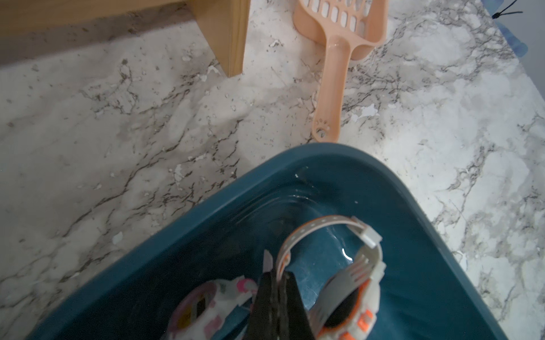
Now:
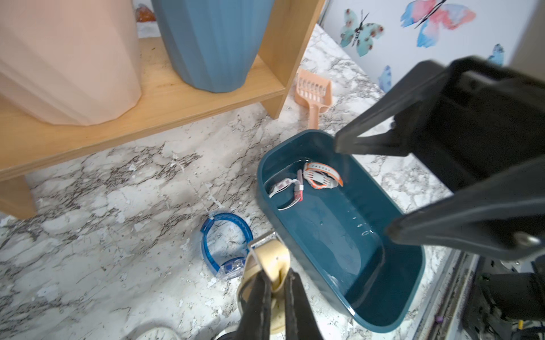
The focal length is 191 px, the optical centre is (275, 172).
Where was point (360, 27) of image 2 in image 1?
out of view
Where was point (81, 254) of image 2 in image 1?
out of view
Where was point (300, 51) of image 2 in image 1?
out of view
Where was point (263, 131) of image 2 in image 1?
[194, 113]
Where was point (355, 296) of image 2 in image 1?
out of view
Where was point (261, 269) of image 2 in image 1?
moved
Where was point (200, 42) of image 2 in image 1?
out of view
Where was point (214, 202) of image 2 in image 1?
out of view
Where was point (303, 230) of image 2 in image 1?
out of view
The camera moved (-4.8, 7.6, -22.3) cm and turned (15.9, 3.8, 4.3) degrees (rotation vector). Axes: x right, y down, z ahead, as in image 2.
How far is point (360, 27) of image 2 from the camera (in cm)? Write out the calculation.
In image 1: out of view, so can't triangulate
Estimated depth ≈ 59.6 cm
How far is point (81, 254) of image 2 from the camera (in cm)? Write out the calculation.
In image 1: out of view, so can't triangulate
Estimated depth ≈ 20.7 cm
